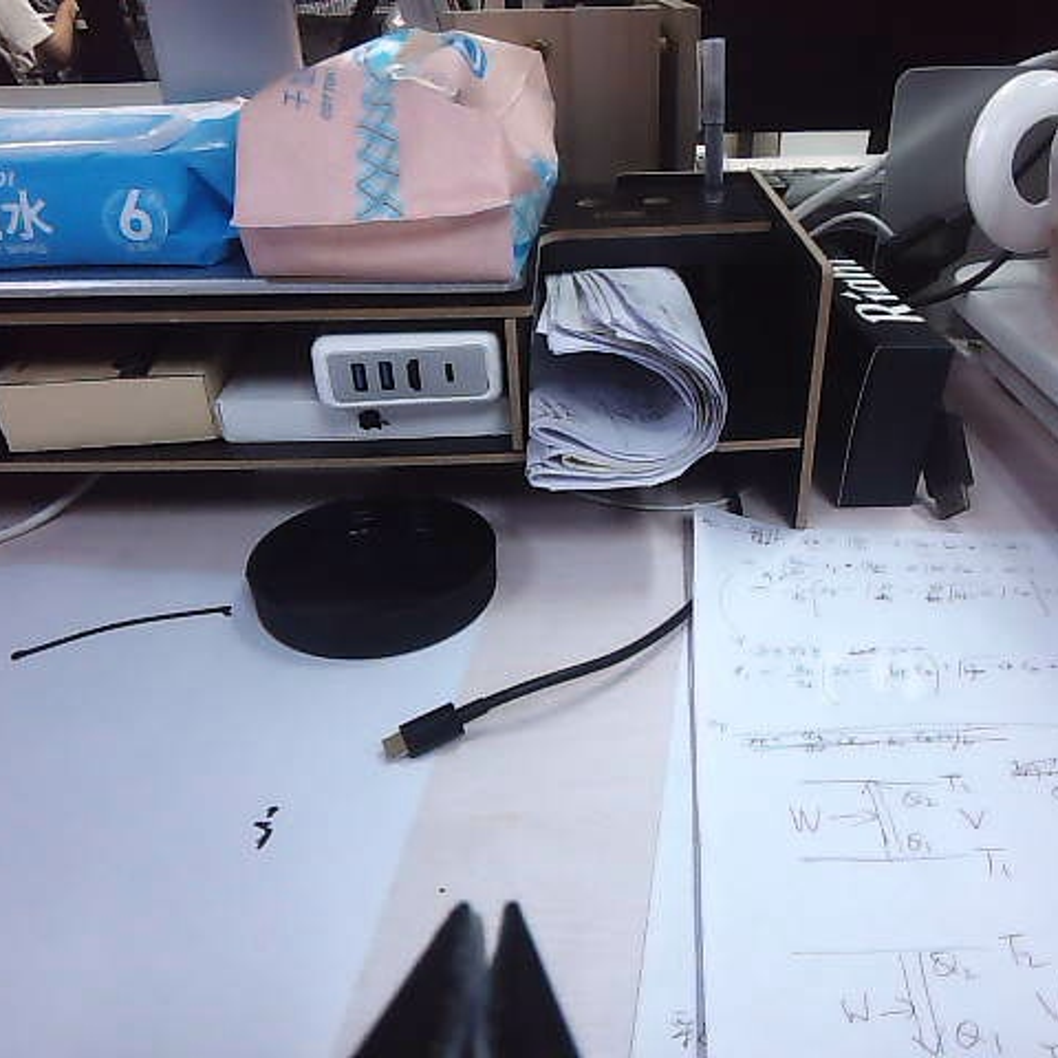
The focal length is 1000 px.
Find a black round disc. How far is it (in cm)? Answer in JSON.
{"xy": [371, 574], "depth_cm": 40.7}
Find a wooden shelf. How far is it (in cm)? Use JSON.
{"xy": [314, 298], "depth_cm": 40.1}
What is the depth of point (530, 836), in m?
0.30
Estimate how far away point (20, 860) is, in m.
0.30
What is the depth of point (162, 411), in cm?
43.3
